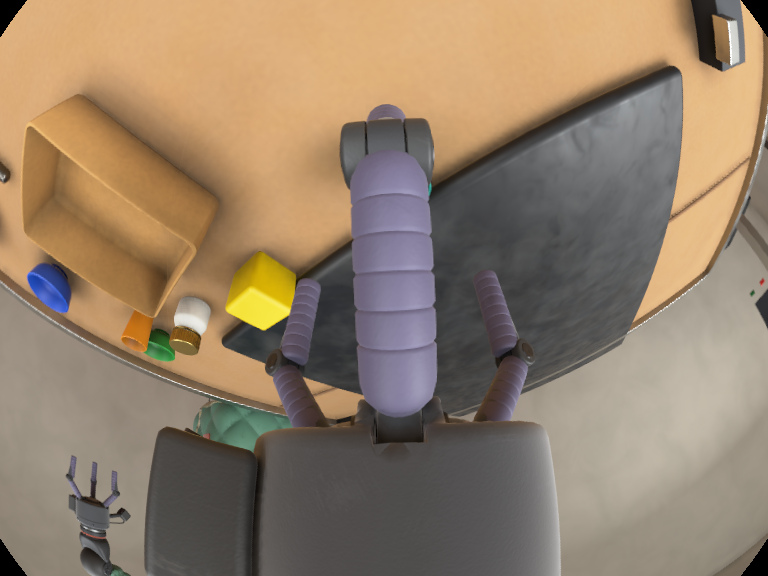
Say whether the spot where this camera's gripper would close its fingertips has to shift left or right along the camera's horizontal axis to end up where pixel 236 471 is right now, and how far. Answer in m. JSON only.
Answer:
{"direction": "left", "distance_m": 0.033}

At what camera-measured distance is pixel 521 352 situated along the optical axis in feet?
0.37

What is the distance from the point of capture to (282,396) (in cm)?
10.5

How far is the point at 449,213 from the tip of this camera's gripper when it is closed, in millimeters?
102

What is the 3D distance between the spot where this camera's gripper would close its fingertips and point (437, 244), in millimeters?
117

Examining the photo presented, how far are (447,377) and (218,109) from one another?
1.764 feet

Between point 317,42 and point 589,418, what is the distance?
2.35 meters

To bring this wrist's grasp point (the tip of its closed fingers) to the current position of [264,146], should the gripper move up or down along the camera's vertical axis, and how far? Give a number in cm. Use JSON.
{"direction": "up", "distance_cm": 7.8}

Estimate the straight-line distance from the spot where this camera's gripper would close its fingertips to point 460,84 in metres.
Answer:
0.13

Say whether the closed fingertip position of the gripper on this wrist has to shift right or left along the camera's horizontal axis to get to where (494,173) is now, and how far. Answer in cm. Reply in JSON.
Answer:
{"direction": "right", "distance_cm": 7.9}

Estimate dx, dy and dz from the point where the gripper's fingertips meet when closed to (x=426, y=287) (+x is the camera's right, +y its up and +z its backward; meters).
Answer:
(0.002, -0.023, 0.088)

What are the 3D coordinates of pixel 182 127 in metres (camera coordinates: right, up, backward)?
(-0.145, 0.116, -0.138)

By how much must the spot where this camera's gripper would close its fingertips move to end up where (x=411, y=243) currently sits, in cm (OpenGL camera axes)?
(-0.1, -1.6, 9.0)

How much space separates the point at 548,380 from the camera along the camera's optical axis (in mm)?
740

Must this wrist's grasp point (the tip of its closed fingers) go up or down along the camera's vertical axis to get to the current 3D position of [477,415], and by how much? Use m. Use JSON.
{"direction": "down", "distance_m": 0.070}

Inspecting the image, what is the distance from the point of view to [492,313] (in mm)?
128

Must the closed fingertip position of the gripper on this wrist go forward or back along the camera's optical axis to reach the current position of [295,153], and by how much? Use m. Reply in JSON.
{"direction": "forward", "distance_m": 0.046}

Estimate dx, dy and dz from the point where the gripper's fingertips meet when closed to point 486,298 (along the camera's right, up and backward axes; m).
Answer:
(0.047, -0.028, -0.004)

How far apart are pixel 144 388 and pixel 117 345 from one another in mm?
1936

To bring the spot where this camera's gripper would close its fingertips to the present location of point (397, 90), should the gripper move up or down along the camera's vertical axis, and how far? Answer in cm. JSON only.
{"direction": "up", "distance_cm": 10.7}
